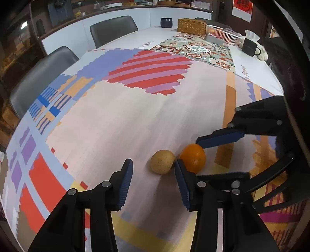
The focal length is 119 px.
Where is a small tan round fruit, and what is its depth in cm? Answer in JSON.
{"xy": [162, 161], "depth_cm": 12.1}
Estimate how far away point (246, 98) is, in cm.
20.2
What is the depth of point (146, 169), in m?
0.14
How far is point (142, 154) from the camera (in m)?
0.15
